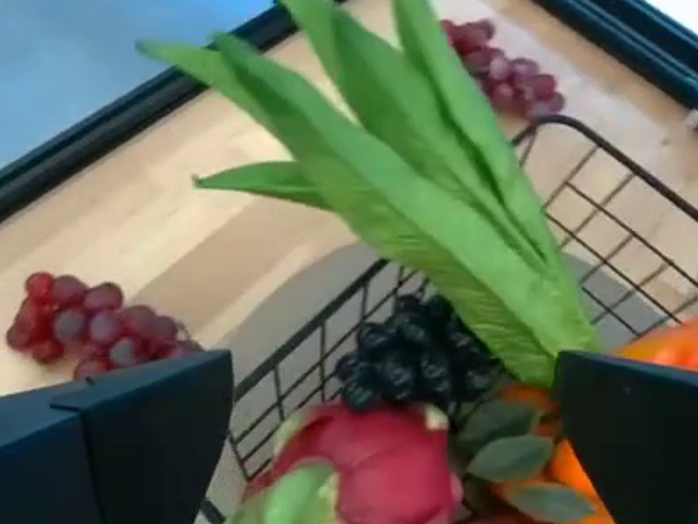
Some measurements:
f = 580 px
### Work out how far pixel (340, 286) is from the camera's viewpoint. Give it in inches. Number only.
15.8

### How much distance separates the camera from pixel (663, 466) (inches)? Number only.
3.1

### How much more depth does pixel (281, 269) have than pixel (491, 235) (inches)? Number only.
6.4

